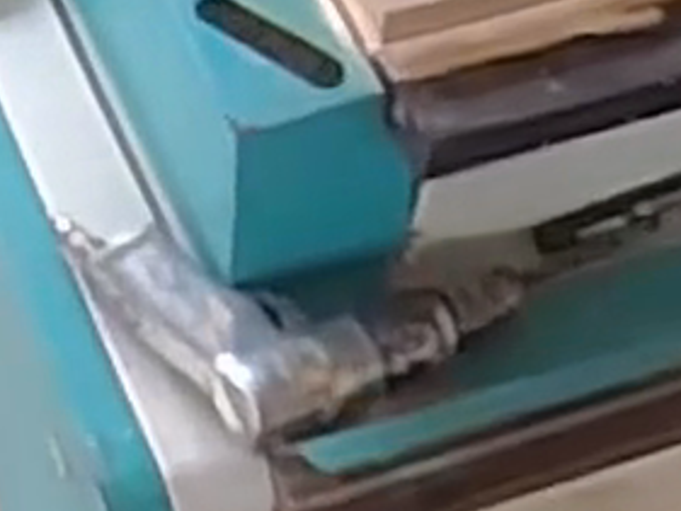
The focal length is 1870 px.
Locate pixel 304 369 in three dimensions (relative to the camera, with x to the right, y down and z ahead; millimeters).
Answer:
(-17, 52, 858)

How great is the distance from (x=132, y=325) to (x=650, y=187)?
0.912 ft

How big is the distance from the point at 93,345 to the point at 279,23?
182 mm

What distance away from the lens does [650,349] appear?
96.2cm

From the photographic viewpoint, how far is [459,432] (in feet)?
3.031

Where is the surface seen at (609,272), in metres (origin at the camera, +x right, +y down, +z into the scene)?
(0.133, 0.008, 0.965)

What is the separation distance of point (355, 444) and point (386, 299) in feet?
0.264

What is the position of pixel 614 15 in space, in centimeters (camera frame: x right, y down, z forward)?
(12.3, -10.9, 86.9)

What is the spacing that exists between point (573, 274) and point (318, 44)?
0.198 meters

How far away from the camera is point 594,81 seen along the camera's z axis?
875 mm

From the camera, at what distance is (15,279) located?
37.37 inches

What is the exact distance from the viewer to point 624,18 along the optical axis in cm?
87.3

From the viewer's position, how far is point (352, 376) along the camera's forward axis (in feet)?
2.817

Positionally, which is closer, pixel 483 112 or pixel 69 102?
pixel 483 112

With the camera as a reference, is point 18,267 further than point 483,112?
Yes

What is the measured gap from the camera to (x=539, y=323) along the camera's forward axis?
94.3 cm

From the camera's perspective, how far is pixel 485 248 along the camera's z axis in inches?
37.10

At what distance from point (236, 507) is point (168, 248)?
0.426 feet

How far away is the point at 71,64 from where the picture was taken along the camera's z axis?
39.38 inches

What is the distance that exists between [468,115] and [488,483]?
0.206m

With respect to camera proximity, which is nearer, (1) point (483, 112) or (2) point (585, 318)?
(1) point (483, 112)
